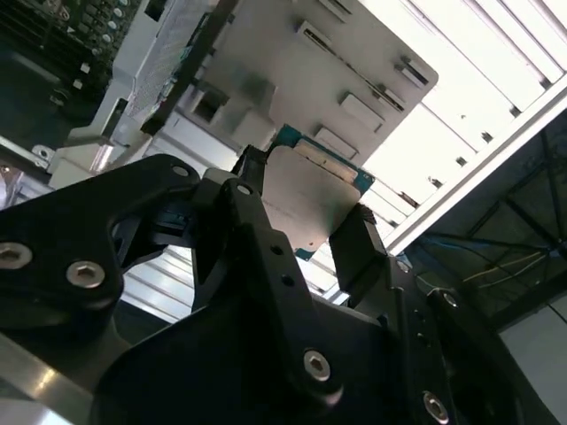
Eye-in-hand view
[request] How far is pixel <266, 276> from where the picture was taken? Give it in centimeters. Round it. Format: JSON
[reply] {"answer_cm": 8}
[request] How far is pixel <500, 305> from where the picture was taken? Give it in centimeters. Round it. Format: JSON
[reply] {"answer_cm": 166}
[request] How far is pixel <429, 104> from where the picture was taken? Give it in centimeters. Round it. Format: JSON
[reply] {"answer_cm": 41}
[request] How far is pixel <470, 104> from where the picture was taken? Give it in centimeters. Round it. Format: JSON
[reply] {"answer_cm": 41}
